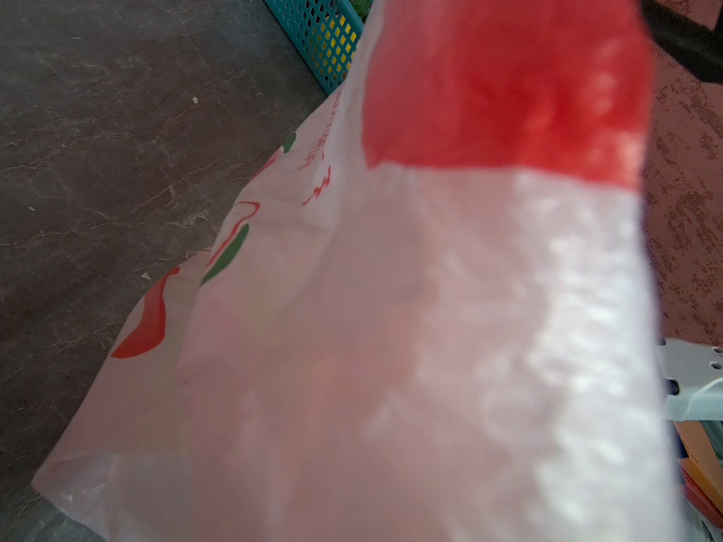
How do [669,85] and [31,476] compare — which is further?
[669,85]

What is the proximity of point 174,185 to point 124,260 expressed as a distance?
7.5 centimetres

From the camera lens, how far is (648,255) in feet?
1.827

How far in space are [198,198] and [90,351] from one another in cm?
13.7

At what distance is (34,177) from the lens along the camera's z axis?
0.191 metres

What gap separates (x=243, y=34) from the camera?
36.5cm

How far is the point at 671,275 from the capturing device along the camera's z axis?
0.549m

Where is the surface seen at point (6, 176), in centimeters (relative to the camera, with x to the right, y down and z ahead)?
(-23.9, -6.0, 18.2)

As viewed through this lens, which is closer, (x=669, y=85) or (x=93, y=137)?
(x=93, y=137)

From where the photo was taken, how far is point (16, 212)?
0.180 meters

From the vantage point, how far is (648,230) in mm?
543

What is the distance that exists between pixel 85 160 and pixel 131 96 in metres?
0.077

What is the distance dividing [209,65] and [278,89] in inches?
3.18

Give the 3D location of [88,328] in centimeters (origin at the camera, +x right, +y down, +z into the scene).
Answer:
(-18.0, 3.6, 18.4)

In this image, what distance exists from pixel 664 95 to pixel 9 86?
29.40 inches

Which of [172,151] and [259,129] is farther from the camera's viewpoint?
[259,129]

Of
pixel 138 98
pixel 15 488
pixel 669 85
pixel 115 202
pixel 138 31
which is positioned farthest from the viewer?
pixel 669 85

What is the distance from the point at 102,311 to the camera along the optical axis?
0.192 meters

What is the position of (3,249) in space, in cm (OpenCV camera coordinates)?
(-22.6, -1.2, 17.0)

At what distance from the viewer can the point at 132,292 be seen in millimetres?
206

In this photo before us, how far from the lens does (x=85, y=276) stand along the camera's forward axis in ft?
0.629

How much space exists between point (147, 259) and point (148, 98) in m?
0.151

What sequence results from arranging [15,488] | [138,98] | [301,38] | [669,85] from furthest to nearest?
1. [669,85]
2. [301,38]
3. [138,98]
4. [15,488]
